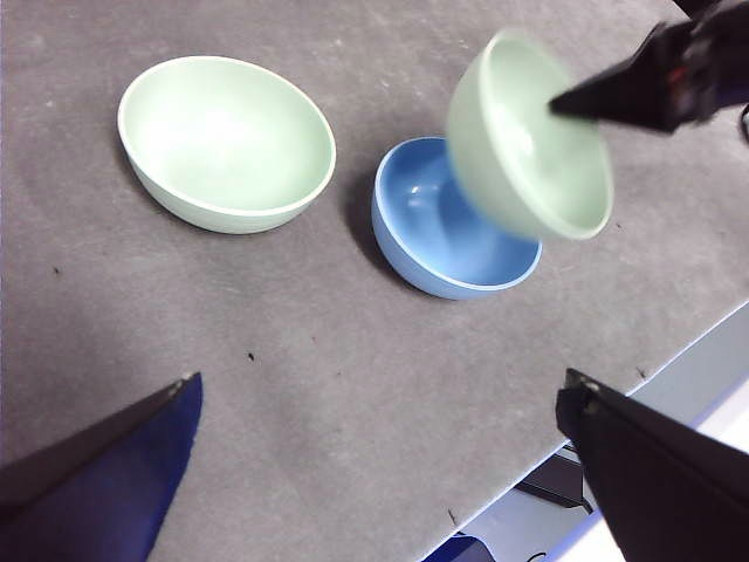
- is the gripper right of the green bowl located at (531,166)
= Nope
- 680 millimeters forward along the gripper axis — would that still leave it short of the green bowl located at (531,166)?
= Nope
